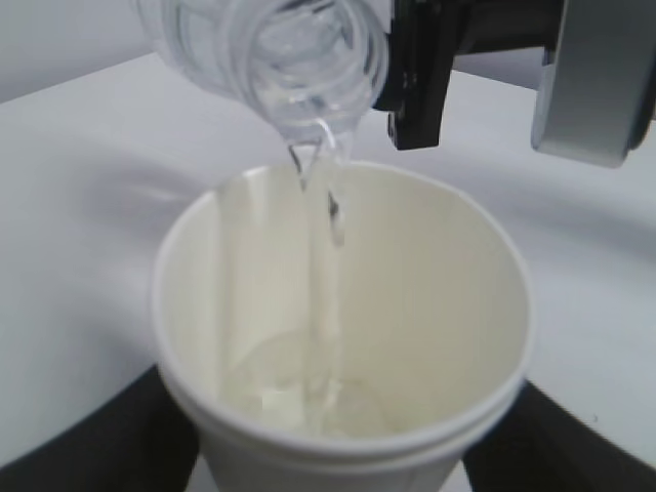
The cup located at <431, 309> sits 5.1 inches from the camera.
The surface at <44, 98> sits 15.7 inches from the camera.
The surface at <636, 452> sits 7.6 inches from the camera.
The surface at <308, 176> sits 4.8 inches from the camera.
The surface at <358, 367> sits 6.3 inches from the camera.
